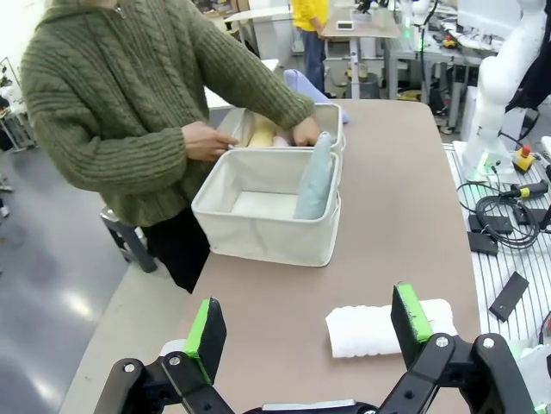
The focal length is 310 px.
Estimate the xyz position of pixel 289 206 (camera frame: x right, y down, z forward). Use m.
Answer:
(0.041, -0.010, 0.776)

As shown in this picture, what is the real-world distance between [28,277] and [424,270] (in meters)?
2.717

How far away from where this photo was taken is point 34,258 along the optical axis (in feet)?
6.889

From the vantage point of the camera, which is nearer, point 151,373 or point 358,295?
point 151,373

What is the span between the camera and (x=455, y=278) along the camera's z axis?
1.844 ft

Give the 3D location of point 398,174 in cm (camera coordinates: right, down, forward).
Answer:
(34.1, -9.7, 80.3)

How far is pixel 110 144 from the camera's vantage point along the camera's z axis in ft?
1.910

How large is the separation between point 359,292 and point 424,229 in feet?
0.749

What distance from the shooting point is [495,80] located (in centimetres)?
70.6

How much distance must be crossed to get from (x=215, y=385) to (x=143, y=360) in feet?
3.874

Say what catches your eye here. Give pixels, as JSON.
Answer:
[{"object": "white roll", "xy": [388, 328]}]

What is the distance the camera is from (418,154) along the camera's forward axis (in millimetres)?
848

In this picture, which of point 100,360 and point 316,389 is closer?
point 316,389

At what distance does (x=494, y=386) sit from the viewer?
0.216ft

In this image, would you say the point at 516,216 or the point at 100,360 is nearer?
the point at 516,216

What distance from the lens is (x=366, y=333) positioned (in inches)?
17.90

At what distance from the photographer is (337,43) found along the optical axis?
3493 mm

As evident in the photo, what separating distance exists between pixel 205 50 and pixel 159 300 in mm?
1416
